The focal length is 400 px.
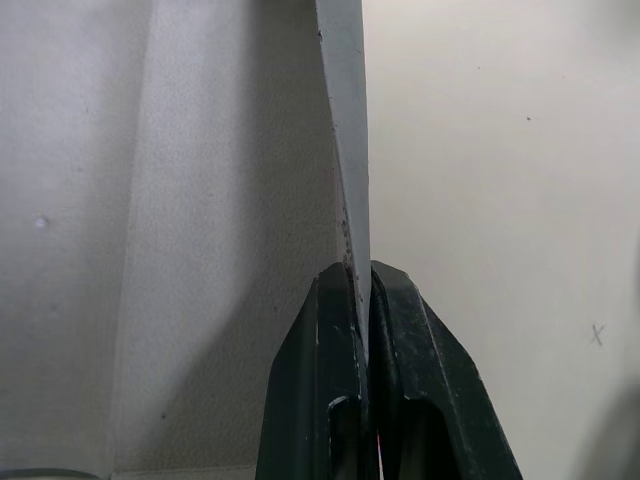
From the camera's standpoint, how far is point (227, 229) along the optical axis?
10.6 cm

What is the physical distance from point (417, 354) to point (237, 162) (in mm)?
76

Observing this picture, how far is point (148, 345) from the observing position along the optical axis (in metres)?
0.095

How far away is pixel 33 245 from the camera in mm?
104

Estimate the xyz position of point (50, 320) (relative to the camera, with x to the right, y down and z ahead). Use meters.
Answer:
(-0.066, 0.019, 0.098)

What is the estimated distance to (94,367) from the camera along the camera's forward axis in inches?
3.67

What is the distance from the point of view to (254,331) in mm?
97

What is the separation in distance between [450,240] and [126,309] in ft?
0.286

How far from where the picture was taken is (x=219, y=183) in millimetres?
111

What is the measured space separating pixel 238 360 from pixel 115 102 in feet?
0.280

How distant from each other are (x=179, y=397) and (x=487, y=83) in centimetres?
12.7

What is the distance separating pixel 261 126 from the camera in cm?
11.8

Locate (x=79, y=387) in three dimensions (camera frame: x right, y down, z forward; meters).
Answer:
(-0.056, 0.034, 0.092)

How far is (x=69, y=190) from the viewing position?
0.109 meters
